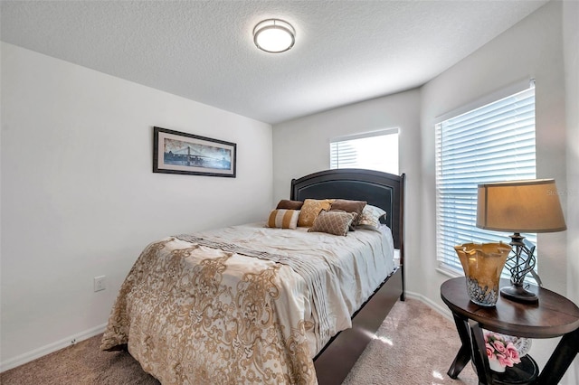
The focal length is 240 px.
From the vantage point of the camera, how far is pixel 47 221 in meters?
1.94

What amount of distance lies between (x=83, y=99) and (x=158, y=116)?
65 centimetres

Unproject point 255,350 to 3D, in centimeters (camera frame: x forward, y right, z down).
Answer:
(106, -15, 71)

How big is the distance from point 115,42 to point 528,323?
3.06m

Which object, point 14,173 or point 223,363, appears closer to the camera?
point 223,363

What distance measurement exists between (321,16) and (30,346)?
3273mm

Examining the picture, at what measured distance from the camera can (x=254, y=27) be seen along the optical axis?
65.1 inches

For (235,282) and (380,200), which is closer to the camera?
(235,282)

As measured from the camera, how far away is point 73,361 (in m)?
1.78

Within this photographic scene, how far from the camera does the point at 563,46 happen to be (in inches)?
55.4

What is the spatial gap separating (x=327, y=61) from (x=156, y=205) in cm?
231

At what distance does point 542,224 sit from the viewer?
111 cm

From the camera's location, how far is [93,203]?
2.17 m

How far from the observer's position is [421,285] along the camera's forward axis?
267 cm

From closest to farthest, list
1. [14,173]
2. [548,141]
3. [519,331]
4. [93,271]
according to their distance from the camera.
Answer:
1. [519,331]
2. [548,141]
3. [14,173]
4. [93,271]

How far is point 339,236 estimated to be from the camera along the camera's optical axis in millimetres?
2213

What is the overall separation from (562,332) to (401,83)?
2.36 metres

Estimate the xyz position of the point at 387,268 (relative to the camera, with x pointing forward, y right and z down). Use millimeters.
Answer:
(2350, 980, 764)

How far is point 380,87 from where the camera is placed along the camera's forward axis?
8.68 ft

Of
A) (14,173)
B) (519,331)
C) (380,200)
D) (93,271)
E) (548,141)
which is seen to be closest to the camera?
(519,331)

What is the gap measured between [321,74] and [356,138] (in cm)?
110

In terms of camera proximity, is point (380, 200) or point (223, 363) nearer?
point (223, 363)

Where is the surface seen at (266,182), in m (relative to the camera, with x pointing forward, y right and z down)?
(4.02, -0.39, -0.18)
